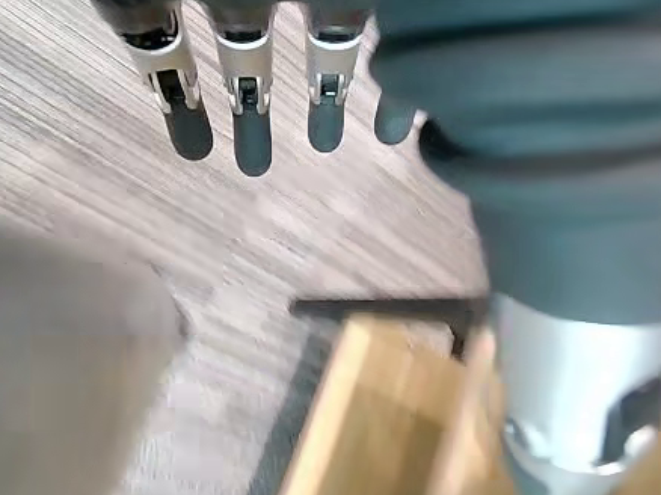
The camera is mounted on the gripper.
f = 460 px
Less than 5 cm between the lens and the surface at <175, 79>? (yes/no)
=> no
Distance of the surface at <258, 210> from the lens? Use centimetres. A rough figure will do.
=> 55 cm
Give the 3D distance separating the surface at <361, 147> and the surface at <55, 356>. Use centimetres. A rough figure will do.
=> 58 cm
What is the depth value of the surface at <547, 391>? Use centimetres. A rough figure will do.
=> 7 cm
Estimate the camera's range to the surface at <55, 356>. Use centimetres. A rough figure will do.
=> 11 cm
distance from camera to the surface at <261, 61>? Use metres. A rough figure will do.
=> 0.12 m
